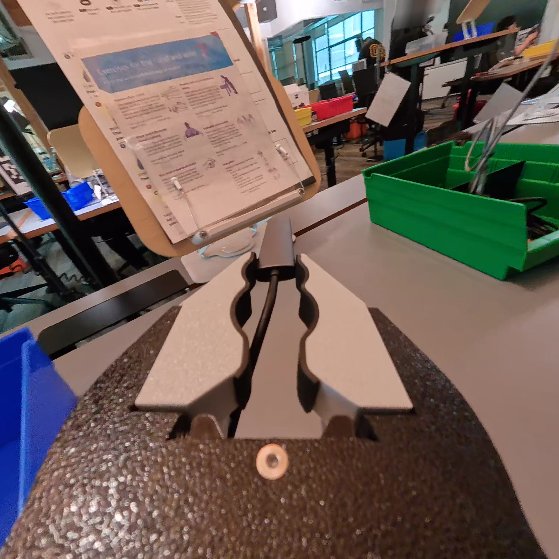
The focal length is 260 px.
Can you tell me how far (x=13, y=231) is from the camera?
3.852ft

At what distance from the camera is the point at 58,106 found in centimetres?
114.7

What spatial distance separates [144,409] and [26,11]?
0.54 meters

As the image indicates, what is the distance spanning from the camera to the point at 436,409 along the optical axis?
0.208 feet

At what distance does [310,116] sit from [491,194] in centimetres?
186.1

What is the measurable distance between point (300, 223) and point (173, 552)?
0.60m

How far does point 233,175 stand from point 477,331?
0.39 meters

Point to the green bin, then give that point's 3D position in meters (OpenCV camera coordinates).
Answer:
[451, 223], at (0.235, -0.077, 0.359)

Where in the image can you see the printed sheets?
(179, 115)

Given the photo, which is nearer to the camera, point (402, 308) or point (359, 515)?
point (359, 515)

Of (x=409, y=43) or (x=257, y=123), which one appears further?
(x=409, y=43)

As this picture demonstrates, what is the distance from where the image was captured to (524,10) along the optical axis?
13.416 ft

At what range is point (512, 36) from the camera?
315.2cm

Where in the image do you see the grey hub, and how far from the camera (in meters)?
[276, 242], 0.154 meters

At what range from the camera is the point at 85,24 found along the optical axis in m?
0.35

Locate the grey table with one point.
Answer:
(416, 309)

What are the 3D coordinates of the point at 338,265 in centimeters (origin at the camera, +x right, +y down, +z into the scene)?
(9.9, -2.4, 43.6)

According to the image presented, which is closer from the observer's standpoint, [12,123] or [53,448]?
[53,448]

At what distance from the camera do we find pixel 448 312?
30.6 centimetres

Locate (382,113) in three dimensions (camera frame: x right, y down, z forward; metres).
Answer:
(1.199, -1.933, 3.075)

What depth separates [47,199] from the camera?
0.61 metres
